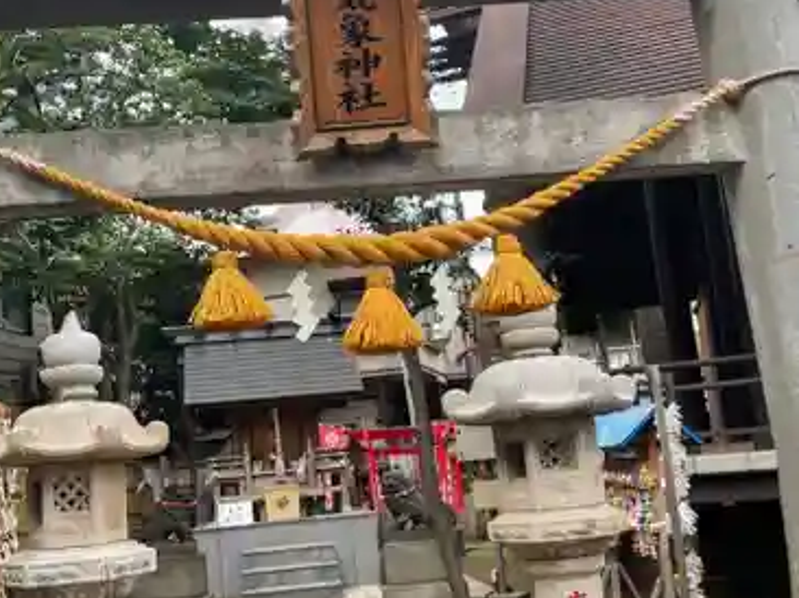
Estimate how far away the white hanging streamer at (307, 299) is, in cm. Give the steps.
Edges: (297, 270), (308, 340)
Physical size ≈ 34.0 cm
Apparent size = sqrt((308 - 297)^2 + (340 - 270)^2) = 71 px
Focal length ≈ 950 px
Depth = focal length * physical size / apparent size = 950 * 34.0 / 71 = 454.9 cm
